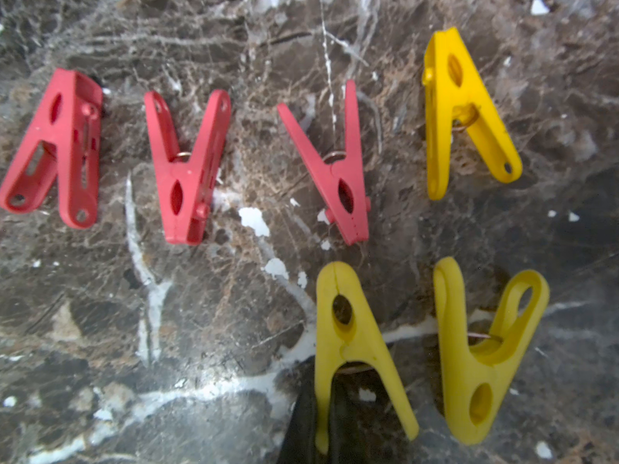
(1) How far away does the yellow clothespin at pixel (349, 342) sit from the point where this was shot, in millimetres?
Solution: 80 millimetres
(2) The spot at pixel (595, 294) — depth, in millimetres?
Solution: 93 millimetres
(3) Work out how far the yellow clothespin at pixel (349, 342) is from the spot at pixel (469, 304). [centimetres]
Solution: 5.2 centimetres
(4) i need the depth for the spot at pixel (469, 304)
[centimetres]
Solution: 9.7 centimetres
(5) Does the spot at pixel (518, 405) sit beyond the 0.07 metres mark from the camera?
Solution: yes
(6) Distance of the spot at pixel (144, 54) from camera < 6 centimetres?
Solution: no
